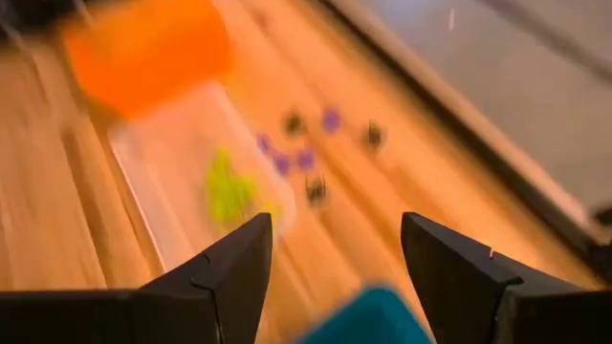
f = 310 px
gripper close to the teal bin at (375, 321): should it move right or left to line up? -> right
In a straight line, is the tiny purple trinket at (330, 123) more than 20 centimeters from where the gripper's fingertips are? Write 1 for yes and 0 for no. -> 1
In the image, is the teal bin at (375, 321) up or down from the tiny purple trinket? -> down
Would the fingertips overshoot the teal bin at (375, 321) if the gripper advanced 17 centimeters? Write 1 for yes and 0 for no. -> 1
